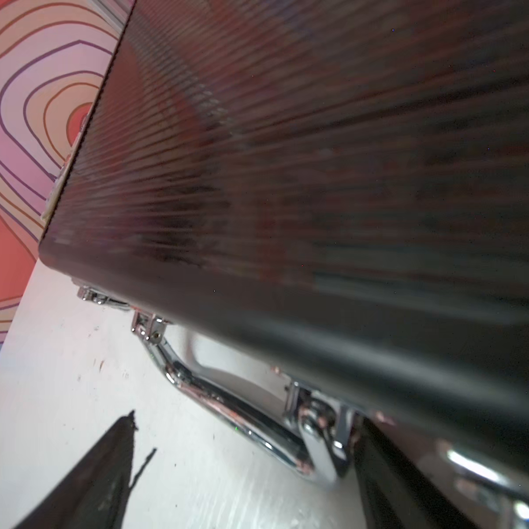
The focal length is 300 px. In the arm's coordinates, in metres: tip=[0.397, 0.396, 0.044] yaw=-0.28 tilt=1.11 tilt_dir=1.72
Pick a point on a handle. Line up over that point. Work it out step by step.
Handle: at (231, 412)
Where the gripper would land: (286, 433)
Gap right in the image: about -0.026 m
Gap up in the image: about 0.007 m
Image right, in the arm's axes = (cos(yaw), sin(yaw)) = (cos(-0.28), sin(-0.28)) = (0.961, -0.276)
Image up, in the arm's axes = (-sin(yaw), cos(yaw)) = (0.276, 0.961)
Move = gap right * image right + gap up * image up = -0.026 * (0.961, -0.276) + 0.007 * (0.276, 0.961) = (-0.023, 0.014) m
Target = tip + move = (0.397, 0.396) + (-0.023, 0.014) = (0.374, 0.410) m
Distance to move = sqrt((-0.023)^2 + 0.014^2) = 0.027 m
Lined up before moving (within 0.02 m)? 0.027 >= 0.02, so no
